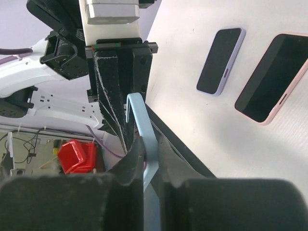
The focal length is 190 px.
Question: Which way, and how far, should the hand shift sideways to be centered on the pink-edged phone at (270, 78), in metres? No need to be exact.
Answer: right by 0.20 m

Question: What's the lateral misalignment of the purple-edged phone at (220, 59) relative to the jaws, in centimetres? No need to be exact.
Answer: right by 14 cm

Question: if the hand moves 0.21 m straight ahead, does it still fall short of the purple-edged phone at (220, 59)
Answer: yes

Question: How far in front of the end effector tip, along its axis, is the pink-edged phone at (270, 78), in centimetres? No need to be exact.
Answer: roughly 17 cm

